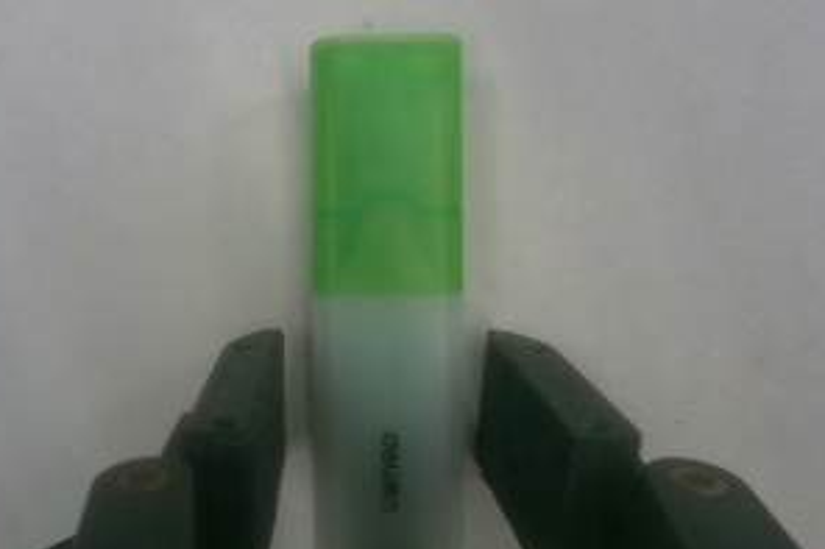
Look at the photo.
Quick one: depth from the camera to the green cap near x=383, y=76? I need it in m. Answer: about 0.09 m
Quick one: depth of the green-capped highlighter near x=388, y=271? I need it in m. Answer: about 0.09 m
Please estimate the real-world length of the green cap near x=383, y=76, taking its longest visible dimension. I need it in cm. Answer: about 4 cm
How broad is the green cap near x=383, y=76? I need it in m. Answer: about 0.02 m
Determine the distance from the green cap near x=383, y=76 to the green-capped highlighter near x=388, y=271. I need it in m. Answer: about 0.03 m
